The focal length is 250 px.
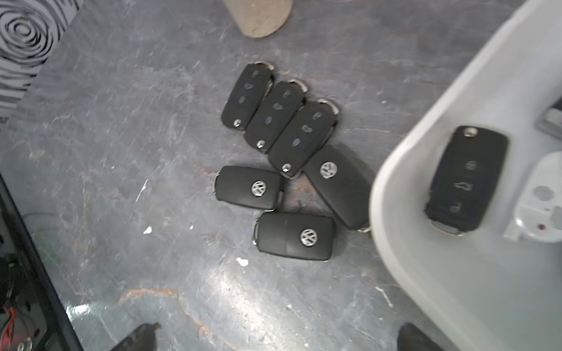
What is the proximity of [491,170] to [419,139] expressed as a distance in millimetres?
64

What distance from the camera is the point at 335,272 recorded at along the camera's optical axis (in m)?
0.19

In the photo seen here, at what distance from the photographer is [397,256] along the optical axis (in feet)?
0.40

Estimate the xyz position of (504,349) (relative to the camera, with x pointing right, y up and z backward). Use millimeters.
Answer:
(136, -99, -148)

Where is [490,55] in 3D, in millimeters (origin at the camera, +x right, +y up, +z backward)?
(107, 56, -131)

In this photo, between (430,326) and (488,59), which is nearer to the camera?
(488,59)

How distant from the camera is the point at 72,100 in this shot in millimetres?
358

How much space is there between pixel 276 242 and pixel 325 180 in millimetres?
60

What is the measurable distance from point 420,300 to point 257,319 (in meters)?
0.13

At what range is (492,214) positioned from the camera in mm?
167

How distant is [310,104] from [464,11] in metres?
0.14

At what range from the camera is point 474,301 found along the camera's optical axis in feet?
0.52

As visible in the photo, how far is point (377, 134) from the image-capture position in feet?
0.68

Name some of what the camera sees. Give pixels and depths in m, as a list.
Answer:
- box (486, 312): 0.154 m
- black flip key (466, 179): 0.161 m

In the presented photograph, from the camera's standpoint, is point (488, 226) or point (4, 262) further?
point (4, 262)

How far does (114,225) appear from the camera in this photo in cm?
27.7

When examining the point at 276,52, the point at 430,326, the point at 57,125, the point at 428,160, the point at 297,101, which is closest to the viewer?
the point at 430,326

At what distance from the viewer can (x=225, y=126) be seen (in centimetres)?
24.5
